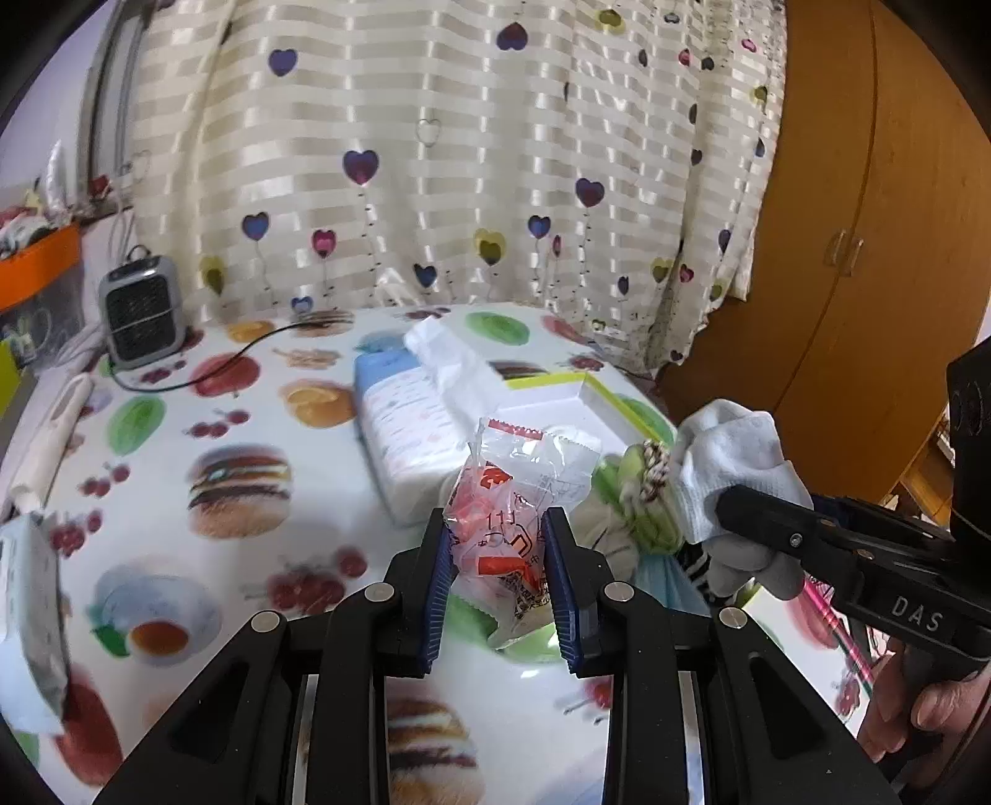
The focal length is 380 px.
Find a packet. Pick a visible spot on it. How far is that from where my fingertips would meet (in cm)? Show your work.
Where the fingertips would meet: at (493, 520), depth ~ 13.1 cm
Packet: at (518, 470), depth ~ 12.6 cm
Forward = object depth - fingertip depth = 12.6 - 13.1 = -0.5 cm
Right of the fingertips ~ 0.8 cm
Down from the fingertips ~ -1.8 cm
Distance = sqrt(forward**2 + right**2 + down**2) = sqrt((-0.5)**2 + 0.8**2 + (-1.8)**2) = 2.0 cm
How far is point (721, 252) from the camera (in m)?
0.767
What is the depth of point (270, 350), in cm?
40.4
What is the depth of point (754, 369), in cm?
85.2
